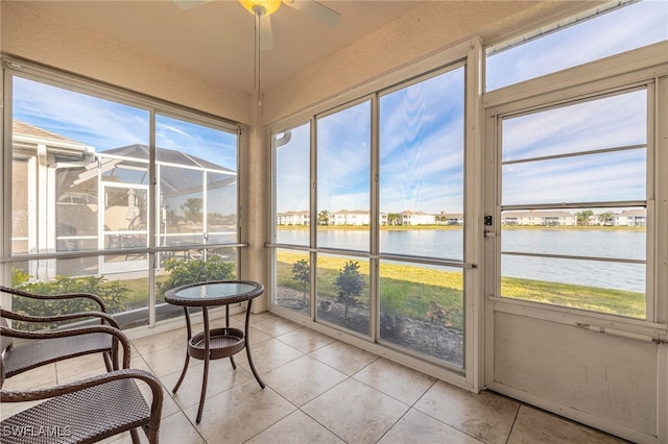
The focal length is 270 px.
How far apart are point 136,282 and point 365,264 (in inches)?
99.6

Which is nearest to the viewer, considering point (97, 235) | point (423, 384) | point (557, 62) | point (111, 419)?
point (111, 419)

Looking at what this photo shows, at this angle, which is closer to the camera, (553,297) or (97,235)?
(553,297)

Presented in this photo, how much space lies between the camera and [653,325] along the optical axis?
1501mm

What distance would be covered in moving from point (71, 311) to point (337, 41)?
3.69 meters

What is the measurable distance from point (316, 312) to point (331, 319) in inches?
9.0

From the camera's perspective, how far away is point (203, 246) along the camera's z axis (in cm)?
344

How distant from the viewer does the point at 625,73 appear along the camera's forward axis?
155 cm

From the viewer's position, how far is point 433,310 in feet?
7.61

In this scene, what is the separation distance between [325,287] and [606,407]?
7.72 feet

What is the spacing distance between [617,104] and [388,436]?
2.38 m

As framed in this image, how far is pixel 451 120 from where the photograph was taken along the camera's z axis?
2.21 meters

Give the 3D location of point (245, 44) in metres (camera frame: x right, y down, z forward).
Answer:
(-0.88, -1.78, 2.73)

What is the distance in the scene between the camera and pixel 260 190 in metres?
3.74

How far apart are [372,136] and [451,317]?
5.90 ft

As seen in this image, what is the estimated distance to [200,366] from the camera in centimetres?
235

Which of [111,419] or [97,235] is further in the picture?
[97,235]

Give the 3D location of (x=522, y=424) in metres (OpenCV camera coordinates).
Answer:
(1.17, 1.26, 1.68)

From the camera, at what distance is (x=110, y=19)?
239 centimetres

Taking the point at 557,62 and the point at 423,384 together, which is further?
the point at 423,384

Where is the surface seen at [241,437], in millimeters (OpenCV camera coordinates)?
(-537, 1252, 1580)

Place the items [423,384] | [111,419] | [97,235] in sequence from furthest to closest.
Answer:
[97,235]
[423,384]
[111,419]

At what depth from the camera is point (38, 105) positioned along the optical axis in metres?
2.45
